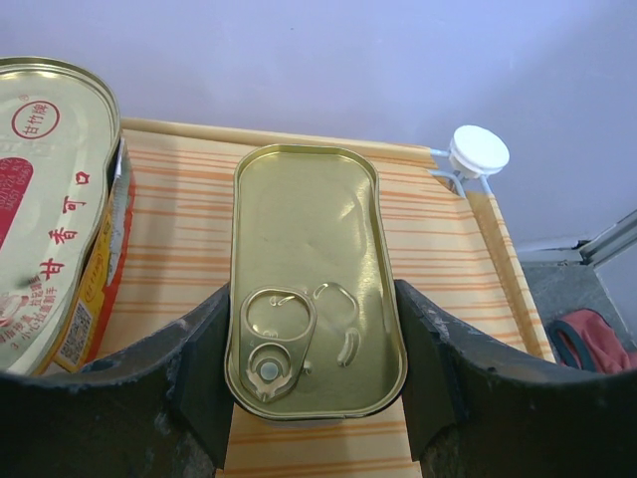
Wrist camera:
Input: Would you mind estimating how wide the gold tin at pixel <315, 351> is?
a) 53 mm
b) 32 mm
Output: a) 53 mm
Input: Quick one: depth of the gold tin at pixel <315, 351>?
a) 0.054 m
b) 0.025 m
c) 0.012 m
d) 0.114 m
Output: d) 0.114 m
